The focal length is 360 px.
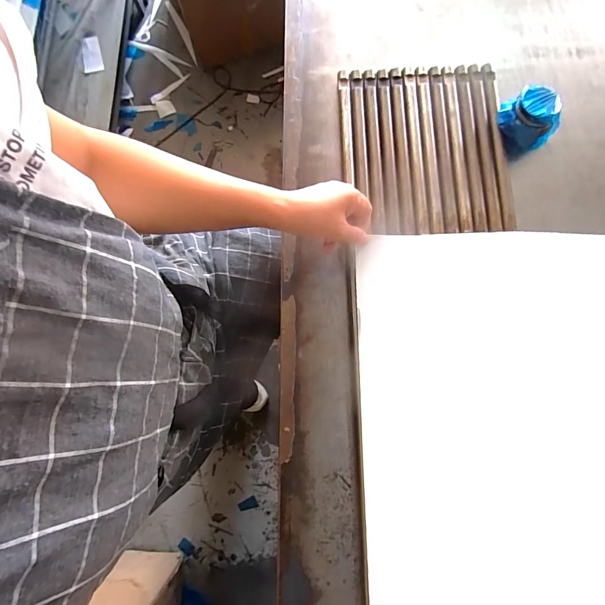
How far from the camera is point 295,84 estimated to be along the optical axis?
526 millimetres

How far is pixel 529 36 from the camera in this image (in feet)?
1.76

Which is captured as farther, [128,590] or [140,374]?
[128,590]

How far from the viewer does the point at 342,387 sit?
445 millimetres

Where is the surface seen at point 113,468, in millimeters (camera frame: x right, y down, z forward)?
(-118, 104, 226)

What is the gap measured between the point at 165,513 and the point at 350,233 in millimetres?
1222

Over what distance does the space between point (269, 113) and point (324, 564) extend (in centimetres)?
152.6

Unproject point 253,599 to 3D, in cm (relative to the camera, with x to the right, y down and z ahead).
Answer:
(-15.9, 95.8, 115.8)

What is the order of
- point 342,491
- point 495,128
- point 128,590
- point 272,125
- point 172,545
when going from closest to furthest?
1. point 342,491
2. point 495,128
3. point 128,590
4. point 172,545
5. point 272,125

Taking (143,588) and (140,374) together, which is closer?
(140,374)

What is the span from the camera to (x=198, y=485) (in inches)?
47.40

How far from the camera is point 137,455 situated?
9.76 inches

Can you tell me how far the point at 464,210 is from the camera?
462 mm

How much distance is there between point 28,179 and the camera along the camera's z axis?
182mm

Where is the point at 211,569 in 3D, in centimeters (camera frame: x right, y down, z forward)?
(-30.2, 88.1, 118.7)

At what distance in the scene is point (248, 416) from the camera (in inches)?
48.69

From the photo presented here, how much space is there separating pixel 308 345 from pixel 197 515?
104.4 cm

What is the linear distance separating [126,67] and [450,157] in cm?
166.0

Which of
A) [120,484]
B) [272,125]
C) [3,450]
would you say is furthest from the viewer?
[272,125]

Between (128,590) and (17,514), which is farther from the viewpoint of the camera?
(128,590)

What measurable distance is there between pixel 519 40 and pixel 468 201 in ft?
0.95

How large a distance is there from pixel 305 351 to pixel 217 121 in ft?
4.58

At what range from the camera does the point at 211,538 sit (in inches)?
46.62
